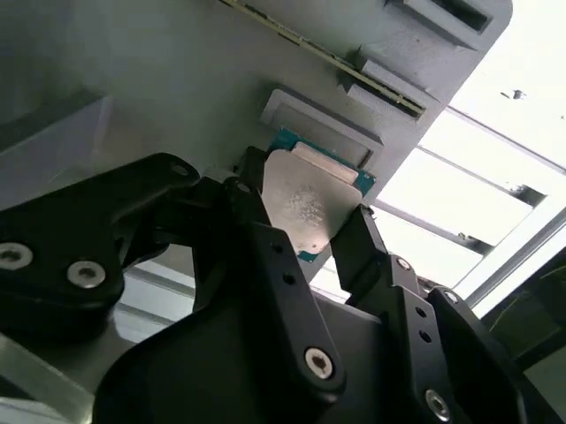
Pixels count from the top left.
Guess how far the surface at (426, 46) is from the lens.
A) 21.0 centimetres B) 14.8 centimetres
B
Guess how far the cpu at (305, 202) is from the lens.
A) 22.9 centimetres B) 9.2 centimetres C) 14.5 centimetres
C
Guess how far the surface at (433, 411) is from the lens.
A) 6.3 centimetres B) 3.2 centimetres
A
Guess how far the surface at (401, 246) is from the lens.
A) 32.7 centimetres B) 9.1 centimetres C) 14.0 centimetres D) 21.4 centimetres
D
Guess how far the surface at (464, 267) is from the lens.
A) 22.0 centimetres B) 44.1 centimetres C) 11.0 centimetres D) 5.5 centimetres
A
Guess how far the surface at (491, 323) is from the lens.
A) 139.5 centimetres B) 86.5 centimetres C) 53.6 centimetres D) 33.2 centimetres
A
